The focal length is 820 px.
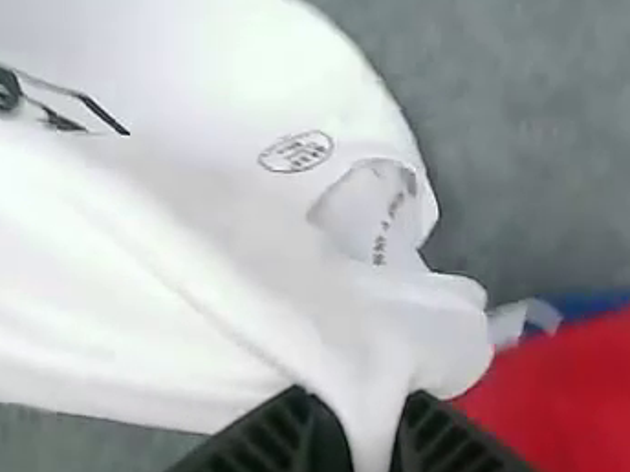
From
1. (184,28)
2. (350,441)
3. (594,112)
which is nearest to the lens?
(350,441)

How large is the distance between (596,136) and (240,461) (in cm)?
35.4

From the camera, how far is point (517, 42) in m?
0.426

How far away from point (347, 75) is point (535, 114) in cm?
11.3

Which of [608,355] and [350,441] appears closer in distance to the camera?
[350,441]

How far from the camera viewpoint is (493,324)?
1.135ft

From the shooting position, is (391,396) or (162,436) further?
(162,436)

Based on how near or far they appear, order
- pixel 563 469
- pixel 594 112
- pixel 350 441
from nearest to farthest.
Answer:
pixel 350 441 → pixel 563 469 → pixel 594 112

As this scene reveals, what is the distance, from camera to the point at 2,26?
33.5 centimetres

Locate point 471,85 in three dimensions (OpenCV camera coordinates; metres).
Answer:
(0.079, -0.077, 0.412)

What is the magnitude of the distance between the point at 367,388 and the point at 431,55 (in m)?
0.312

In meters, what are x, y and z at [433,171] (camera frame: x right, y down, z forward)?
(0.056, -0.031, 0.393)

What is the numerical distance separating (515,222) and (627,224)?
0.062 metres

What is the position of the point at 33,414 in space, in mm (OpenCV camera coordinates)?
(-105, 68, 330)

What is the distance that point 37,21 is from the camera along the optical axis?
1.130ft

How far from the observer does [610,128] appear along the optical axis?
420 mm

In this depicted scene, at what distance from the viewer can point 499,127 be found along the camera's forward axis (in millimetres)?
407

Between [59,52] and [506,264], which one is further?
[506,264]

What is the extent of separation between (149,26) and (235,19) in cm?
3.6

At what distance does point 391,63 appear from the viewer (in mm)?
409

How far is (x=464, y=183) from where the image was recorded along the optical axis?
15.49 inches

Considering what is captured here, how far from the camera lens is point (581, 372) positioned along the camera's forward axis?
12.84 inches

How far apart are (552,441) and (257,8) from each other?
0.737ft
